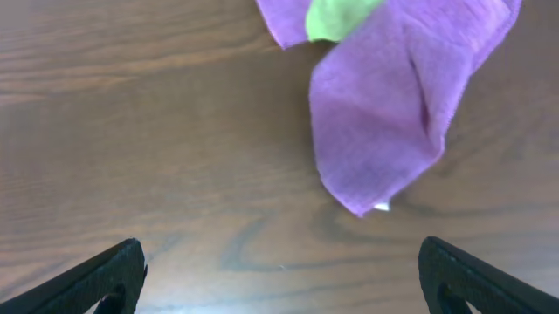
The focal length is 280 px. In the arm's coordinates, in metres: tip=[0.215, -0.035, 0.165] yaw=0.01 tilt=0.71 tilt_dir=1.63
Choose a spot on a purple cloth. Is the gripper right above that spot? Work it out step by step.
Purple cloth: pixel (384, 114)
Where the gripper would land: (284, 245)
Gap right in the image ≈ 0.099 m
Gap up in the image ≈ 0.126 m
Image right, in the arm's axes = (cos(yaw), sin(yaw)) = (cos(0.01), sin(0.01)) = (1.000, 0.010)
Image up, in the arm's axes = (-sin(yaw), cos(yaw)) = (-0.010, 1.000)
Move = gap right × image right + gap up × image up = 0.099 × (1.000, 0.010) + 0.126 × (-0.010, 1.000) = (0.098, 0.127) m
Goal = tip + move = (0.215, -0.035) + (0.098, 0.127) = (0.313, 0.092) m
Distance to move = √(0.098² + 0.127²) = 0.160 m
Lined up (within 0.02 m)? 0.160 ≥ 0.02, so no
